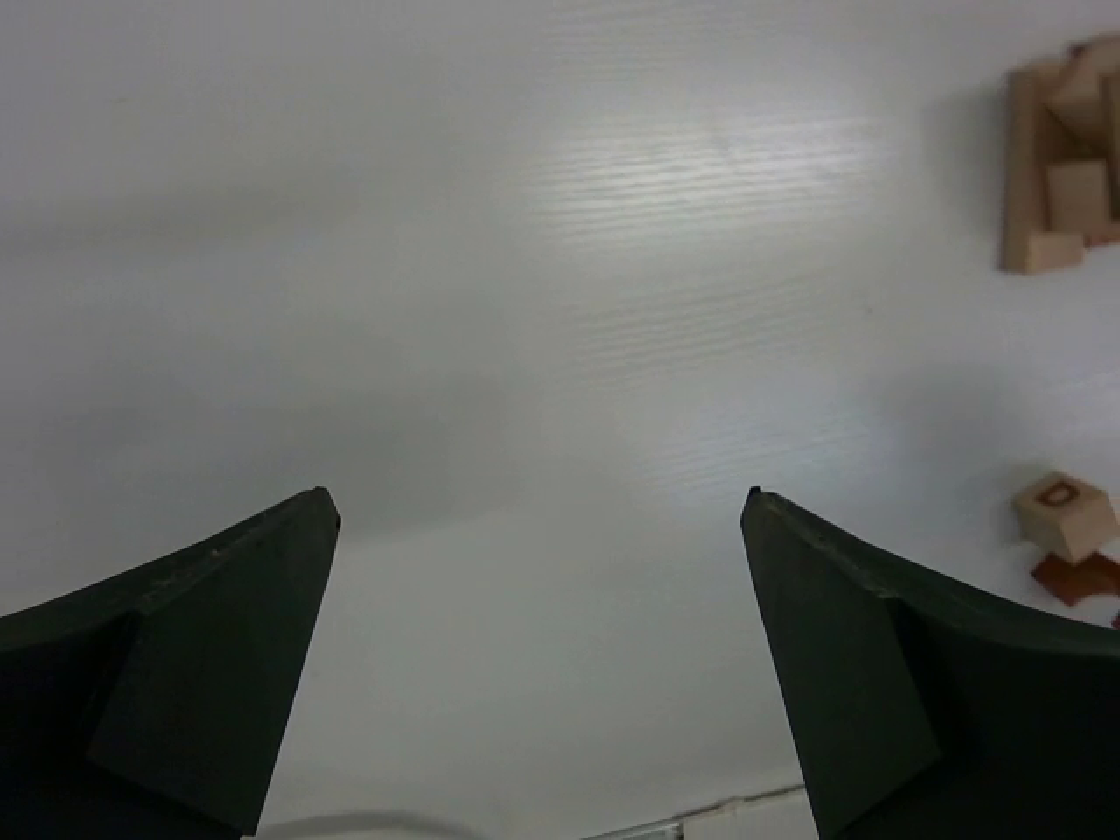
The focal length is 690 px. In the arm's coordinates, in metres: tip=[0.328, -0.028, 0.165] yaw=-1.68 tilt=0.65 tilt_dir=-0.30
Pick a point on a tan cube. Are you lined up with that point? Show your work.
Tan cube: pixel (1068, 517)
Where the gripper would land, going straight down: (497, 381)
Offset right in the image: about 0.280 m
Offset up in the image: about -0.075 m
Image right, in the arm's axes = (cos(yaw), sin(yaw)) = (cos(-1.68), sin(-1.68)) = (-0.109, -0.994)
Image up, in the arm's axes = (-sin(yaw), cos(yaw)) = (0.994, -0.109)
Move = offset right * image right + offset up * image up = 0.280 * (-0.109, -0.994) + (-0.075) * (0.994, -0.109) = (-0.105, -0.270) m
New position = tip + move = (0.328, -0.028) + (-0.105, -0.270) = (0.223, -0.298) m
Distance to move = sqrt((-0.105)^2 + (-0.270)^2) = 0.290 m
Lined up (within 0.02 m)? 0.290 >= 0.02, so no
